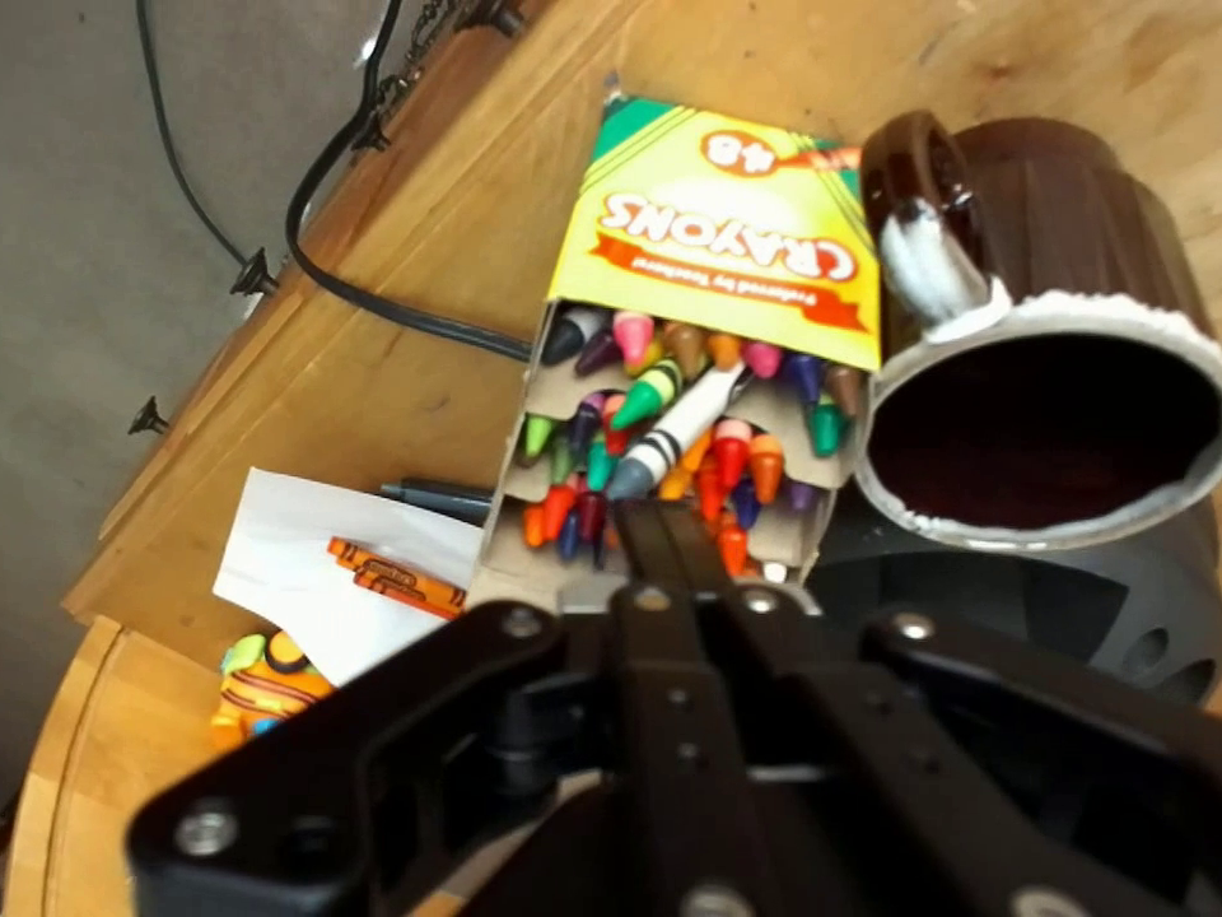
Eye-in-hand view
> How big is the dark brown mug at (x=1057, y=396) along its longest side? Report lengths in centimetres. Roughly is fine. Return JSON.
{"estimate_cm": 10}
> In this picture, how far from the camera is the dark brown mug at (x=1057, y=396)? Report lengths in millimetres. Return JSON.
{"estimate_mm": 233}
